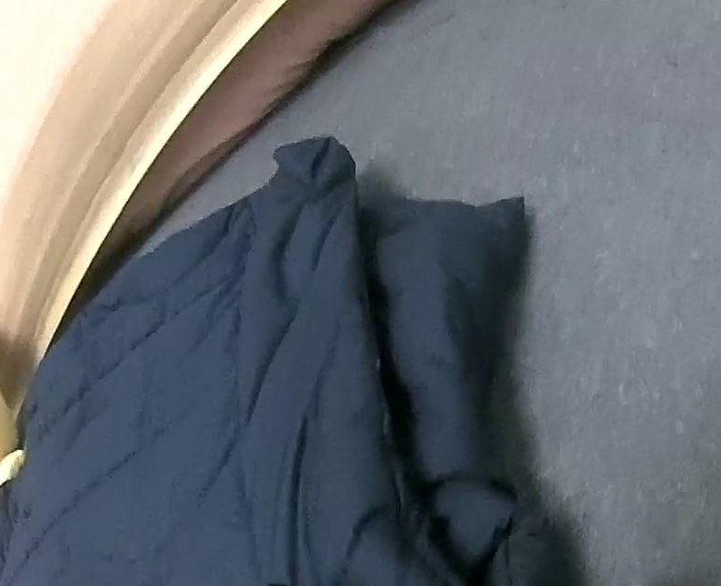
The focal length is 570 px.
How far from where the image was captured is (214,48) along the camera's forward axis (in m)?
0.53

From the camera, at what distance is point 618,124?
21.9 centimetres

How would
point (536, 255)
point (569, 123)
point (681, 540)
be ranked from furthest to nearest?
point (569, 123) > point (536, 255) > point (681, 540)

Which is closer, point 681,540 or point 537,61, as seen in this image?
point 681,540

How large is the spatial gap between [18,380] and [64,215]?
304 mm

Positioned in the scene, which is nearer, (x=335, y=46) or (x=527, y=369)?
(x=527, y=369)

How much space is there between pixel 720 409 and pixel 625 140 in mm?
127

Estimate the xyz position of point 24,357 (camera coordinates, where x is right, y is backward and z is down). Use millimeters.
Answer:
(-496, -733, 61)

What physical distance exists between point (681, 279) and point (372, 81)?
349 millimetres

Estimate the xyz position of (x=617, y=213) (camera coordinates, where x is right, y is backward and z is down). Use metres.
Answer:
(0.090, -0.189, -0.032)

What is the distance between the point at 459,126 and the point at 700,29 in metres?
0.14

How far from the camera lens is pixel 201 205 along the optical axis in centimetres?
56.2

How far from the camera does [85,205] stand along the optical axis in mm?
613

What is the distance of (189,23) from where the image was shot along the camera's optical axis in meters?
0.51

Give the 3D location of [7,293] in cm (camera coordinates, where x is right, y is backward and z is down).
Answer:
(-47.6, -66.7, -3.2)

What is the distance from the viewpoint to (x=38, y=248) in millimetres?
635

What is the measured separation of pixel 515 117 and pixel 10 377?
0.80 m

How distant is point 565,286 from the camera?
0.607 ft

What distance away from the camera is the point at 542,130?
0.25 meters

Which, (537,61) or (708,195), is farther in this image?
(537,61)

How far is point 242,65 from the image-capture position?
57.6 centimetres

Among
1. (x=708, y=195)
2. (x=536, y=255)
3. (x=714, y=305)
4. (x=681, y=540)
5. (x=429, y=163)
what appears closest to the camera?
(x=681, y=540)

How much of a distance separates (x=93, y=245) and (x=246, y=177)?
0.26 metres
